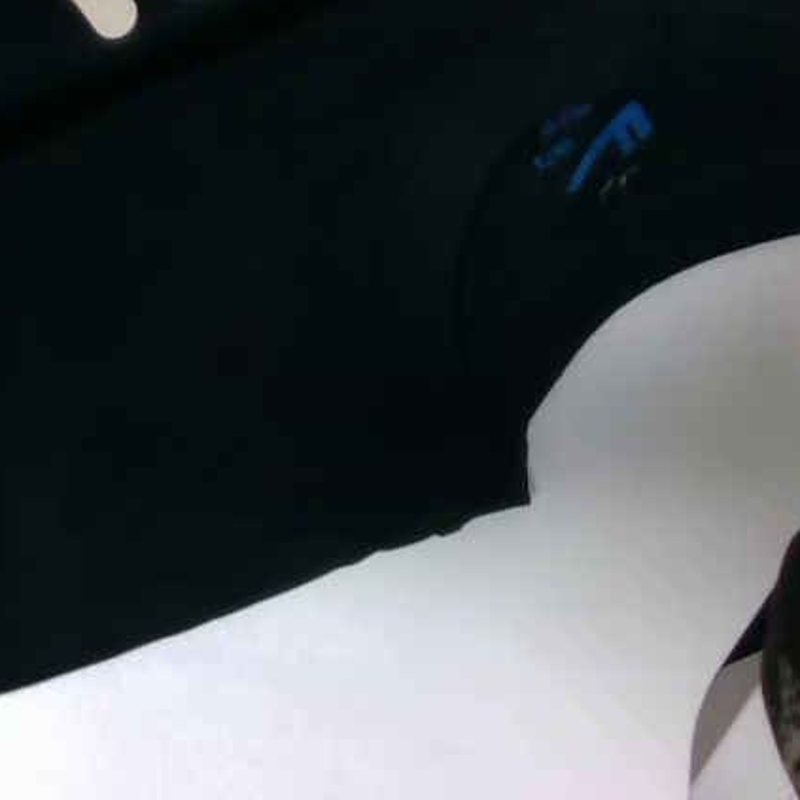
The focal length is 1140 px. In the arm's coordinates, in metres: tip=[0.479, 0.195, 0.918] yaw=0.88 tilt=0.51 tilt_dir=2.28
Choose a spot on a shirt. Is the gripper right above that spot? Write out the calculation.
Shirt: pixel (133, 271)
Going straight down, the gripper lands at: (216, 533)
Offset right in the image: about -0.023 m
Offset up in the image: about 0.070 m
Image right, in the arm's axes = (cos(yaw), sin(yaw)) = (cos(0.88), sin(0.88)) = (0.637, 0.771)
Image up, in the arm's axes = (-sin(yaw), cos(yaw)) = (-0.771, 0.637)
Move = offset right * image right + offset up * image up = -0.023 * (0.637, 0.771) + 0.070 * (-0.771, 0.637) = (-0.069, 0.027) m
New position = tip + move = (0.479, 0.195) + (-0.069, 0.027) = (0.410, 0.222) m
Length of the move = sqrt((-0.069)^2 + 0.027^2) = 0.074 m
Lined up (within 0.02 m)? 0.074 >= 0.02, so no
